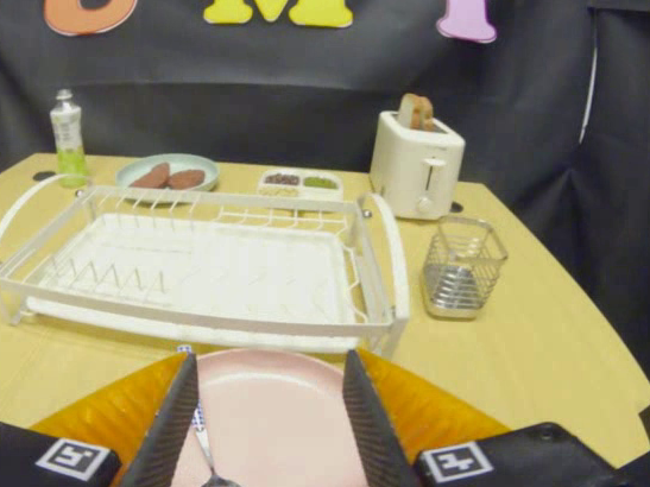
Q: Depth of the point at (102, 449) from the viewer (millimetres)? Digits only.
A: 67
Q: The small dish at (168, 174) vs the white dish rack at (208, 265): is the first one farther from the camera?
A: Yes.
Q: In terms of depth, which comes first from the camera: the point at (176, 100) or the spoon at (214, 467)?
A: spoon at (214, 467)
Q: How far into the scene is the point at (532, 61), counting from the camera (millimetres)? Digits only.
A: 790
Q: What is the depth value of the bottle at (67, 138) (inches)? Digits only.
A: 21.3
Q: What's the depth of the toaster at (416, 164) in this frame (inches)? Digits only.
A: 23.3
